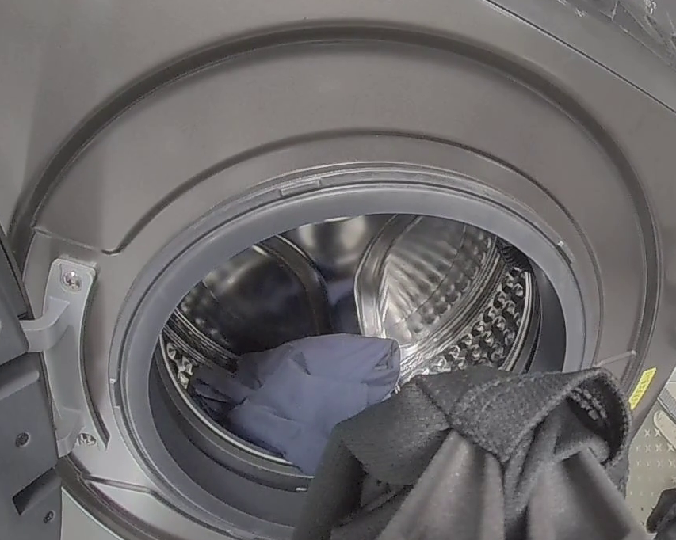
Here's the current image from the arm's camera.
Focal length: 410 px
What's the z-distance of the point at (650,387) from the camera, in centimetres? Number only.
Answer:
31.6
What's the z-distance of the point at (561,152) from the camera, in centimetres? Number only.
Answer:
20.4
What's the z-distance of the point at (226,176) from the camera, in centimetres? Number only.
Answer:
19.9
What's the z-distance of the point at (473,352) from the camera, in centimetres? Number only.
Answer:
44.6
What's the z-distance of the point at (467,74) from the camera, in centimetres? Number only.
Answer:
18.0
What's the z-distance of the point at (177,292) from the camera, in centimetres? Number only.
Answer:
21.8
